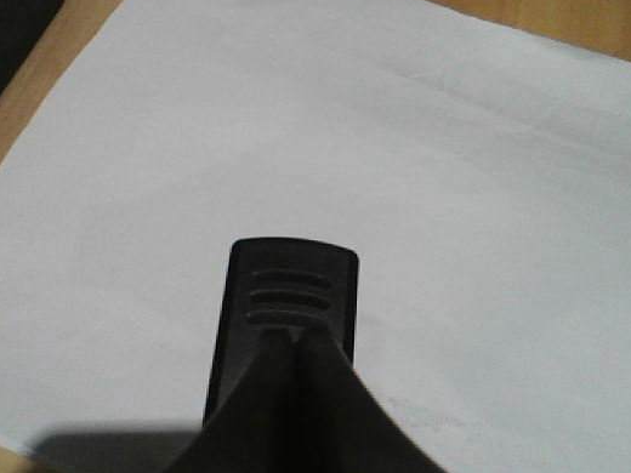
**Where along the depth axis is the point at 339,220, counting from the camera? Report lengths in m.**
Estimated at 0.216m.

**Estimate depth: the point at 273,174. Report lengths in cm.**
I'd say 22.3cm.

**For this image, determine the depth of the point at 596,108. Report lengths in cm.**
I'd say 24.1cm.

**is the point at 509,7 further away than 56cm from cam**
No.

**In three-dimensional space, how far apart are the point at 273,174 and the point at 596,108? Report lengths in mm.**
The distance is about 131mm.

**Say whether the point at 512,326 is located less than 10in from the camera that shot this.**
Yes.

